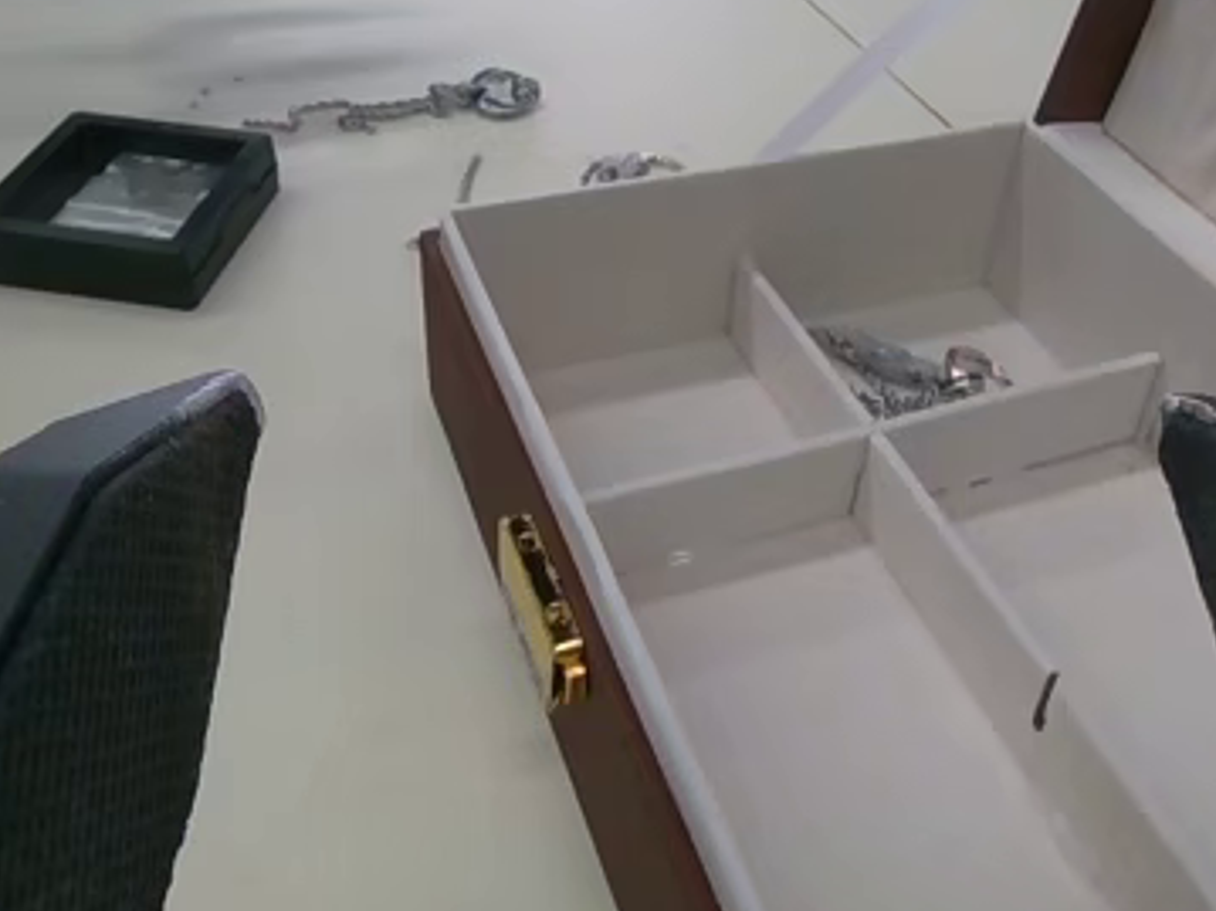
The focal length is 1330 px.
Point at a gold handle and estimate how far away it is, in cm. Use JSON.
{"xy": [550, 628], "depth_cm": 23.0}
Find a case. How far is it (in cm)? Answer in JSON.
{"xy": [878, 679], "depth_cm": 27.5}
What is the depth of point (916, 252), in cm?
36.2
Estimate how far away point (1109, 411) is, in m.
0.322
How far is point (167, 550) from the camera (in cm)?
8.2
